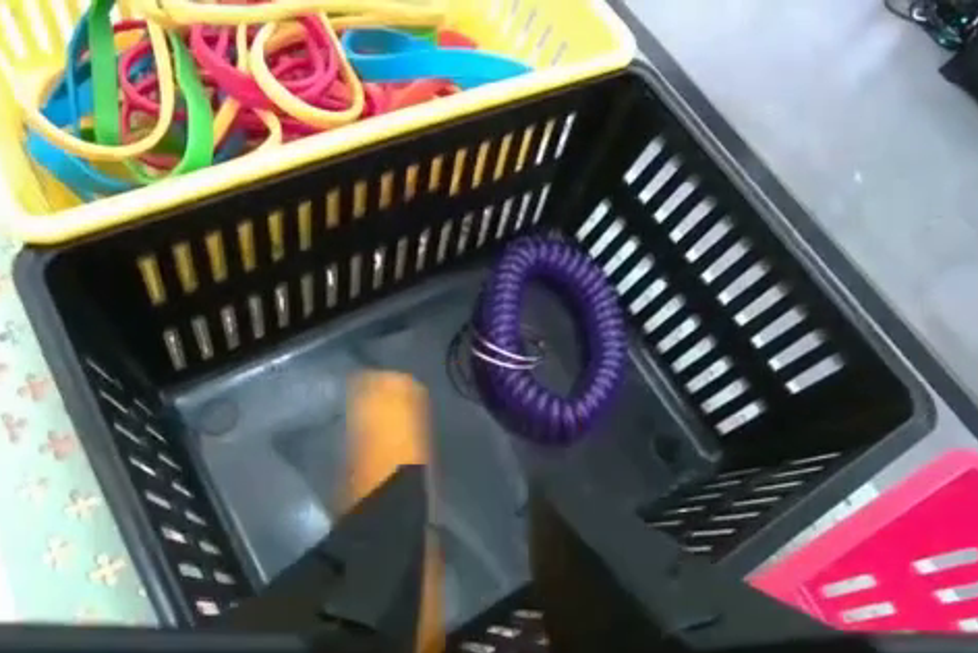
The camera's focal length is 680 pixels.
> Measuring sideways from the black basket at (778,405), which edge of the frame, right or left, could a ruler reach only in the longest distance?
left
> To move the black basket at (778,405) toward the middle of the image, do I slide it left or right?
left
